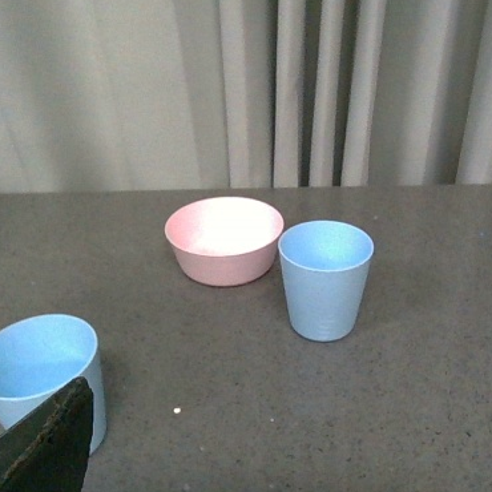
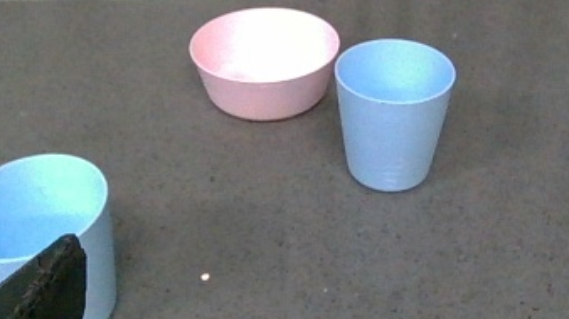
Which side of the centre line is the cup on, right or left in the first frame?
right
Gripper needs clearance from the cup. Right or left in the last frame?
left
